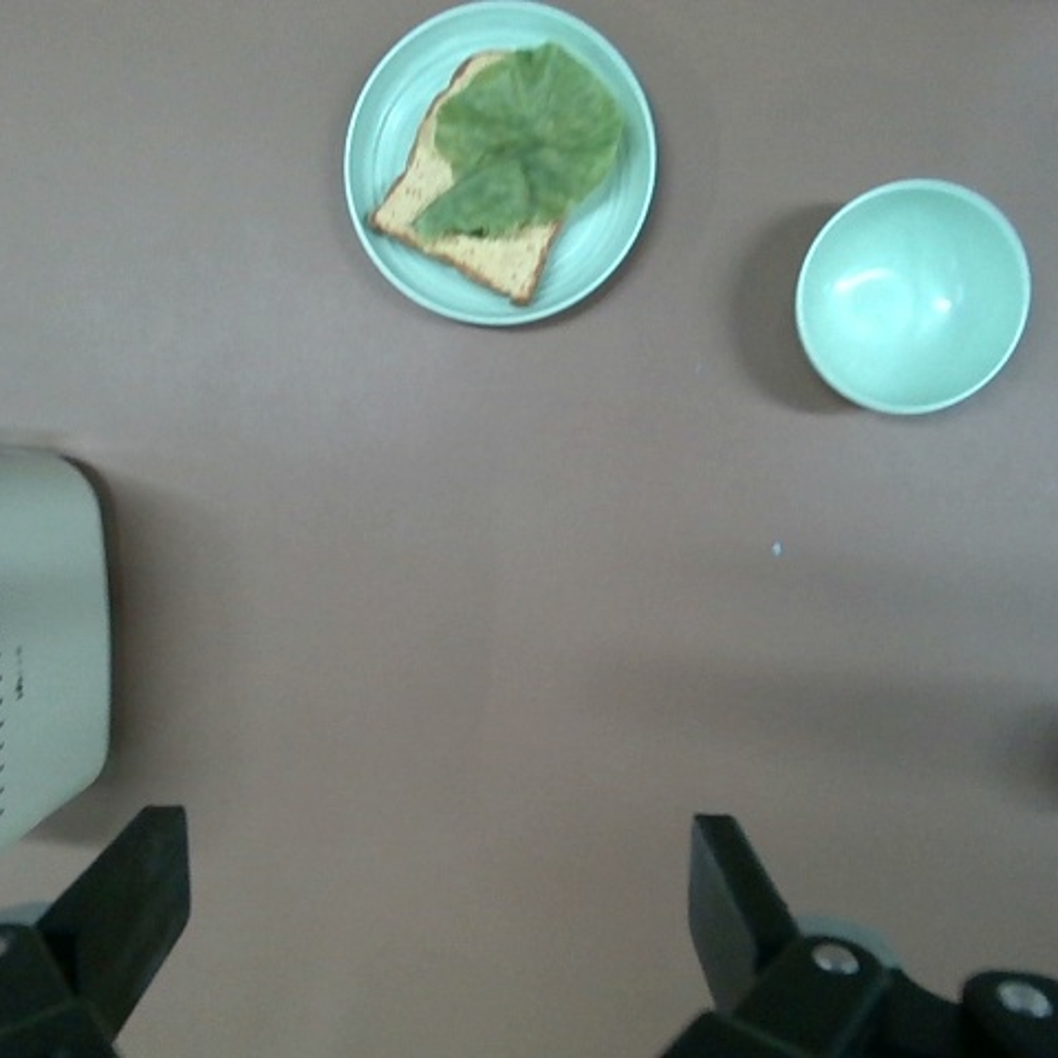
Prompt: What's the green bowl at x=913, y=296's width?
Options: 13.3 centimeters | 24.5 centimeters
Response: 13.3 centimeters

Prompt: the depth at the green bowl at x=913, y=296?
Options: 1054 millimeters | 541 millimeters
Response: 541 millimeters

